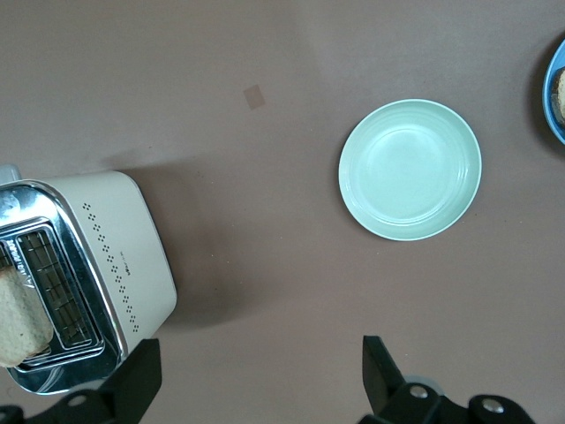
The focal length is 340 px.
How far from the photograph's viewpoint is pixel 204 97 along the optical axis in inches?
19.84

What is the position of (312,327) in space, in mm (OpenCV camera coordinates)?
(46, 183, 562)

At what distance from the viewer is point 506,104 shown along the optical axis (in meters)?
0.479

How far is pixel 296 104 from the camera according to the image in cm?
49.7

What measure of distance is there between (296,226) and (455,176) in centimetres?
24.4

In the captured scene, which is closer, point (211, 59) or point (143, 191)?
point (211, 59)

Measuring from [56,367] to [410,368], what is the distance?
511mm

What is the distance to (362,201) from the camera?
0.506 meters

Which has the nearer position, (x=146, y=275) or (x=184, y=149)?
(x=146, y=275)

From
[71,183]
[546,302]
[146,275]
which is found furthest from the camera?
[546,302]

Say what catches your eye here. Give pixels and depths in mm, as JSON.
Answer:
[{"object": "mint-green plate", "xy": [410, 170], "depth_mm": 498}, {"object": "toaster", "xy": [129, 242], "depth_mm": 447}]

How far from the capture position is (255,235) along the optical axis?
538mm

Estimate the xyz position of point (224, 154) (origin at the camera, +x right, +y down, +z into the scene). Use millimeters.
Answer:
(-92, -93, 518)

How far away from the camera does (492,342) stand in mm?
546

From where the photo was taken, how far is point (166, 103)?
1.671 ft

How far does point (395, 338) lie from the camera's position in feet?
1.825

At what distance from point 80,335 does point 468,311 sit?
1.799 ft

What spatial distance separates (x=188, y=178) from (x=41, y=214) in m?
0.210
